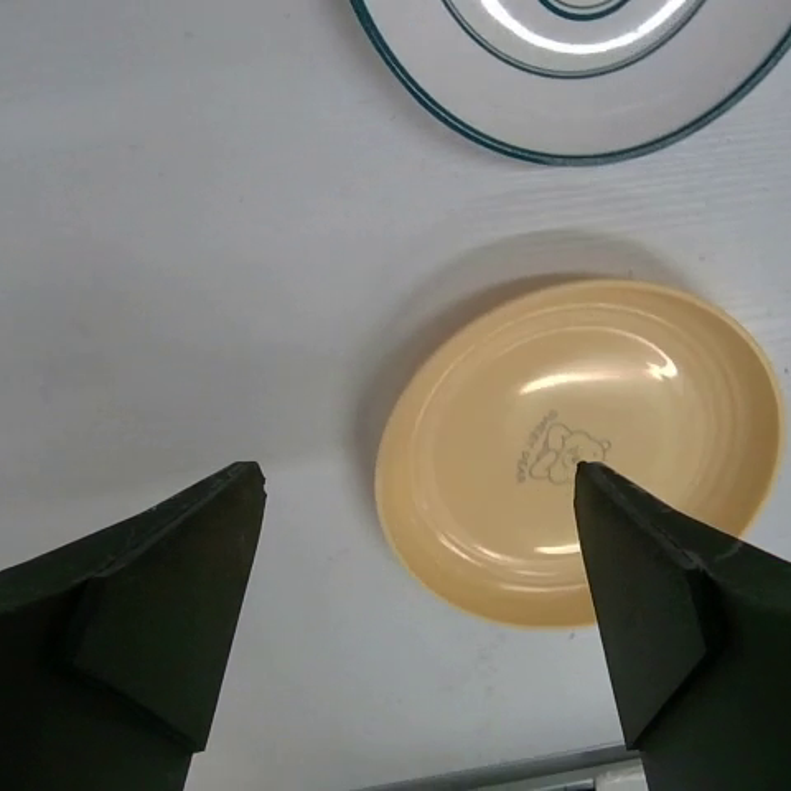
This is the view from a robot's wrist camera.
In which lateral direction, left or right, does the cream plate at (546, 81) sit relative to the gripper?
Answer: Right
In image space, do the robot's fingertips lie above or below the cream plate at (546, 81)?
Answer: Below
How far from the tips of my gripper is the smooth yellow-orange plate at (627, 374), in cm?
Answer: About 18.5cm
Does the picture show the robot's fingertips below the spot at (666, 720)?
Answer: No
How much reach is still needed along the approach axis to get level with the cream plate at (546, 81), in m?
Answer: About 0.165m
